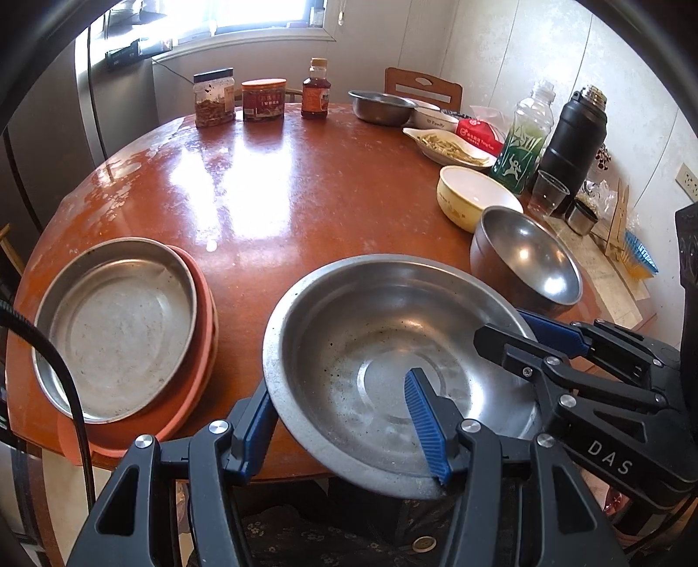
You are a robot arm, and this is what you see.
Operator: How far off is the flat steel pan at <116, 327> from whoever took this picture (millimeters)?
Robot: Maybe 135 mm.
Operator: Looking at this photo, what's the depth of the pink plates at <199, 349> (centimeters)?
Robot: Close to 13 cm.
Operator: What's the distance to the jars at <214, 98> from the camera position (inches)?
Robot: Estimated at 16 in.
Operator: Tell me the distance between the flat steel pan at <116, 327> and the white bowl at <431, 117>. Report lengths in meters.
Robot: Best guess: 0.63 m.
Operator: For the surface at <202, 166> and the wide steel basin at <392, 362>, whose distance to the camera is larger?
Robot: Probably the surface at <202, 166>.
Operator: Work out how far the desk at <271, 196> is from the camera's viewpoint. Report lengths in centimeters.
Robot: Maybe 28 cm.
